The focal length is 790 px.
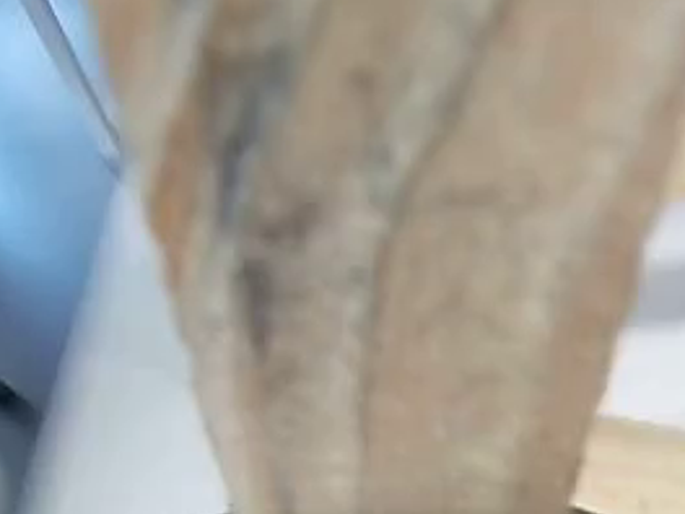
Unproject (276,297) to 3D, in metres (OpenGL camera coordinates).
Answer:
(-0.005, -0.003, -0.060)

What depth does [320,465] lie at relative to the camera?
0.065 metres

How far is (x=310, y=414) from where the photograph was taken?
6.3cm

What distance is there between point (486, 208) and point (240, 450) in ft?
0.093

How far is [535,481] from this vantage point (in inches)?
2.55

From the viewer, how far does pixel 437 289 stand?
0.060 m

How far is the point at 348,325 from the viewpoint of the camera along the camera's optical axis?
6.1 centimetres

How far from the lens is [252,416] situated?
0.209ft

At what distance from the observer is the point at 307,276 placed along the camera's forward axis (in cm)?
6.0

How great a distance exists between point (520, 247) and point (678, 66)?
0.054 feet

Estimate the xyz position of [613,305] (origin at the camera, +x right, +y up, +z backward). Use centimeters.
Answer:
(2.1, -0.4, -5.9)

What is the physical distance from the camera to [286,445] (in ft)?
0.212

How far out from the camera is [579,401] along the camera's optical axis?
6.2 cm

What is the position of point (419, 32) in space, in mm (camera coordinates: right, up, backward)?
(5, 15, -57)
